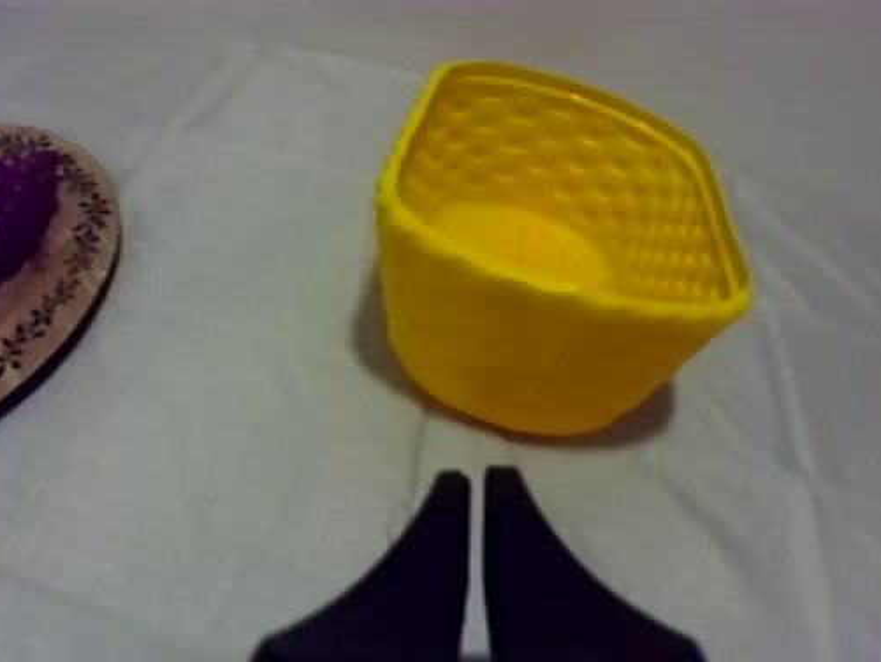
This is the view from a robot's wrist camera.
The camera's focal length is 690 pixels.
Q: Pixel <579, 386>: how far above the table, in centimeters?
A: 4.9cm
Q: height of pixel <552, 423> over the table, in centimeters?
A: 1.5cm
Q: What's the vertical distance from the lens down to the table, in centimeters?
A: 26.9cm
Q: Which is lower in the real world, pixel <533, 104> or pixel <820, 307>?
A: pixel <820, 307>
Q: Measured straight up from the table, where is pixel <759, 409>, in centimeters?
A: 0.0cm
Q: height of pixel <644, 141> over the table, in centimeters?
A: 8.4cm
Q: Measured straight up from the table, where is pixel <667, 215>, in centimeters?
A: 5.7cm
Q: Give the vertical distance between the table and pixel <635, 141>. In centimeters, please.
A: 8.1cm
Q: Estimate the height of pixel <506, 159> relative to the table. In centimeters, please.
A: 4.0cm
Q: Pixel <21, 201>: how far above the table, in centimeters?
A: 3.6cm
